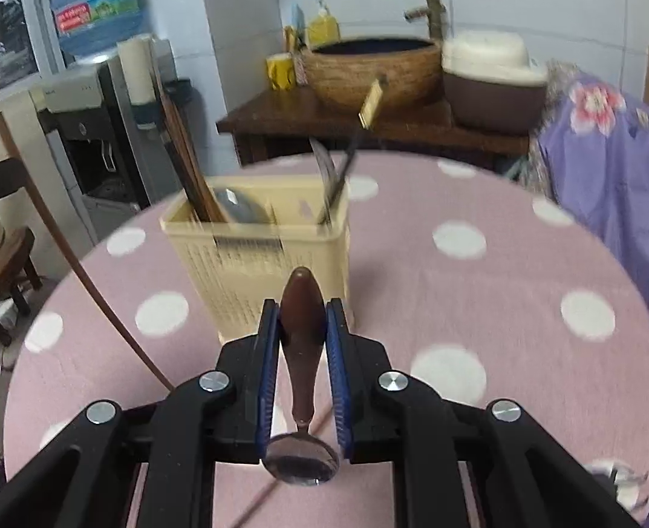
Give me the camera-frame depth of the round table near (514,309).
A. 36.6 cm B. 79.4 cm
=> A.
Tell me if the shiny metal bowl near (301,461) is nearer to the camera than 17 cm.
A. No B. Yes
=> B.
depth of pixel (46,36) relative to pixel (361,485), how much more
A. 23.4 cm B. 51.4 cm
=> B.
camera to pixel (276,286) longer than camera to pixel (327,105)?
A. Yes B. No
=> B.
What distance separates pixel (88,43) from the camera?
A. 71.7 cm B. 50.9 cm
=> A.
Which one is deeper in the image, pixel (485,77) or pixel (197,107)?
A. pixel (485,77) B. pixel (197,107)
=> B.
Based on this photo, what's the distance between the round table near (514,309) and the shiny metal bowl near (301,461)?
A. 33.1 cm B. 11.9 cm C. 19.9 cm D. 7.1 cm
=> A.
